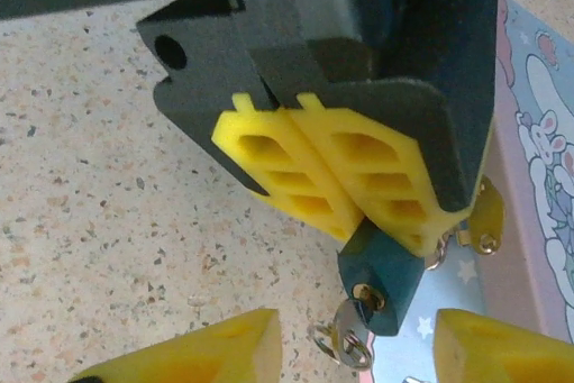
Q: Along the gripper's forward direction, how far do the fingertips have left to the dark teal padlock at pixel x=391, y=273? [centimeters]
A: 1.2 centimeters.
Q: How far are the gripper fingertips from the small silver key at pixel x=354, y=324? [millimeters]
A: 5 millimeters.
